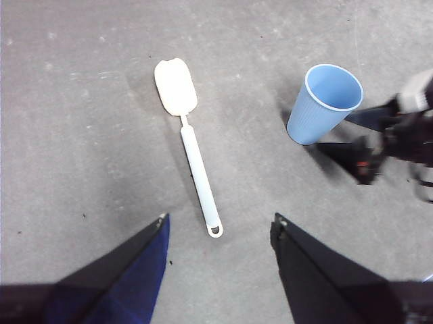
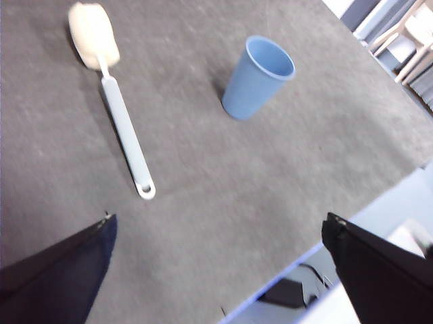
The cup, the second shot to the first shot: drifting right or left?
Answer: right
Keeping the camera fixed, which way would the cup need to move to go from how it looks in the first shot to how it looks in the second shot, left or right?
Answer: left
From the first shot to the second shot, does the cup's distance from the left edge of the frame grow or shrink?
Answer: shrink
